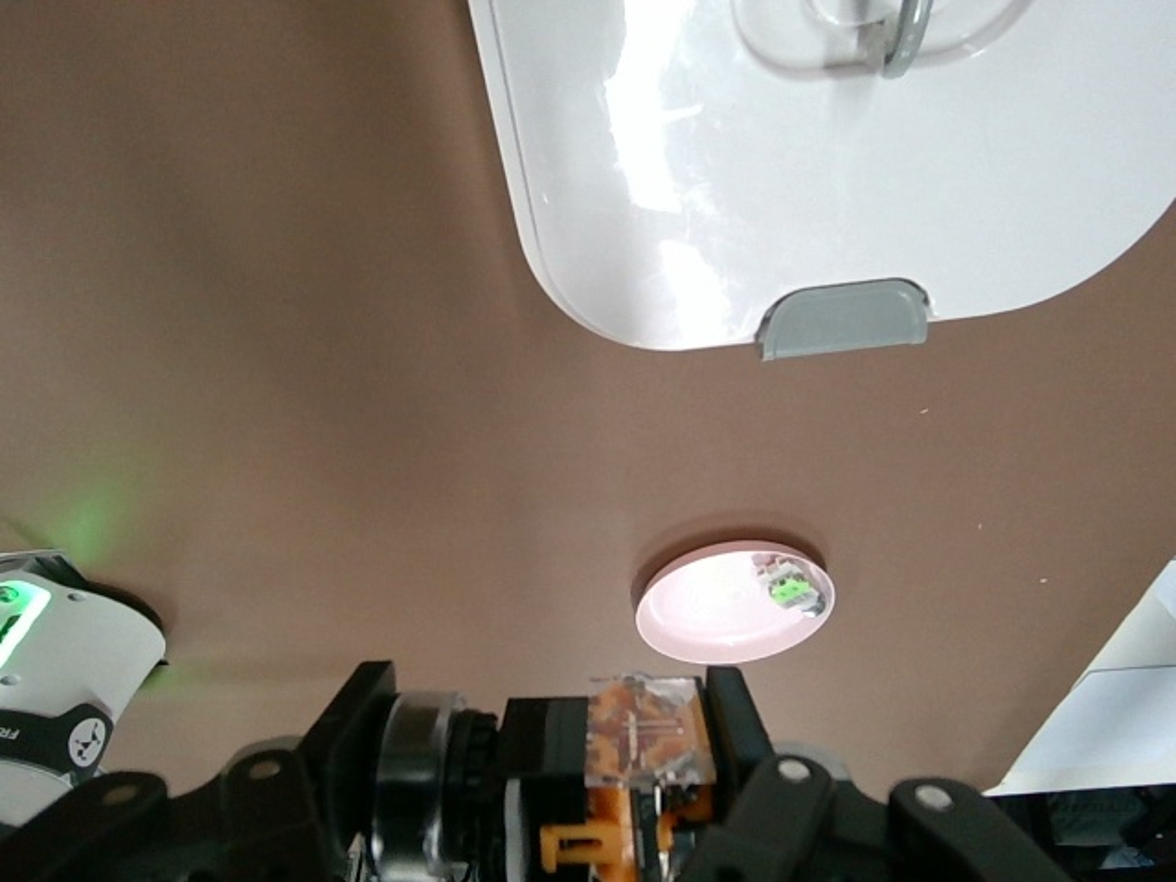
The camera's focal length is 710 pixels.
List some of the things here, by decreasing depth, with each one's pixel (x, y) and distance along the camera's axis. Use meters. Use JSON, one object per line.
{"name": "pink round lid", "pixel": [748, 599], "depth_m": 0.654}
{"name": "white electronic device", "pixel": [74, 651], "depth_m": 0.583}
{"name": "white electronic device", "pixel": [792, 177], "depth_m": 0.234}

